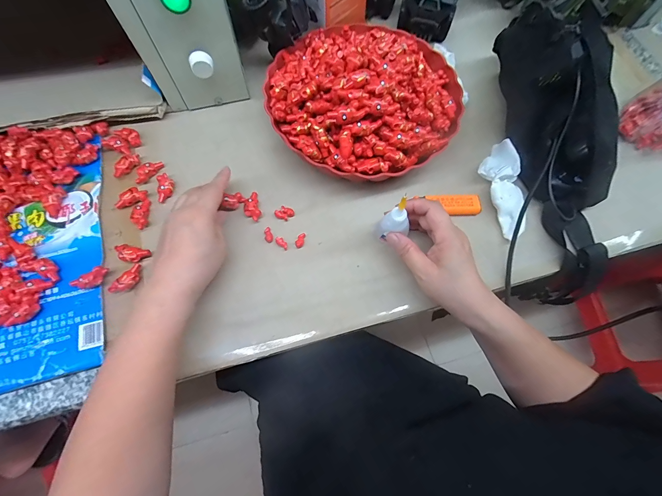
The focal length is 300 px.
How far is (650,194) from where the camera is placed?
1.381 ft

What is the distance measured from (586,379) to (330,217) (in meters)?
0.31

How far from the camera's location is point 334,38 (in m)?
0.40

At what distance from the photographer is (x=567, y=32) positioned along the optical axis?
1.087 feet

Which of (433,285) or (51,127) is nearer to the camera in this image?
(433,285)

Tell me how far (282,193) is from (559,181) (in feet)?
1.09

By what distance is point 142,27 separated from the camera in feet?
1.04

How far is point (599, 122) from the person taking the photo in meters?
0.34

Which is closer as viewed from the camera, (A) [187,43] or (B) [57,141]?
(A) [187,43]

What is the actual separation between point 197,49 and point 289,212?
0.21 m

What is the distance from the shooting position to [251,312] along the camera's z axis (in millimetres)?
329

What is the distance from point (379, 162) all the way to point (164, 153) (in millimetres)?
280

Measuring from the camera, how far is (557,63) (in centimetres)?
33.1

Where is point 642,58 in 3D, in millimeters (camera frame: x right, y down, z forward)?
(520, -316, 505)

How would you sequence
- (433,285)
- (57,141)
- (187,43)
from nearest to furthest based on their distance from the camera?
(433,285)
(187,43)
(57,141)

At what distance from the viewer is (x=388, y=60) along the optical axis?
35.9 cm

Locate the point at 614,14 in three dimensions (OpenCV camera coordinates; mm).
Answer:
(458, -378, 490)

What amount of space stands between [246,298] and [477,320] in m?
0.24

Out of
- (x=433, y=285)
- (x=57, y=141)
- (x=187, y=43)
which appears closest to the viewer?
(x=433, y=285)

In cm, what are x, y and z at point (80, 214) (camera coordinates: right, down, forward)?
(-29.7, -4.0, 36.0)

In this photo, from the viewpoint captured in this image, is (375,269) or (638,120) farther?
(638,120)

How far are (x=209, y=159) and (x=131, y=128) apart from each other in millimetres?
112

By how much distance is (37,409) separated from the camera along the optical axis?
299 millimetres
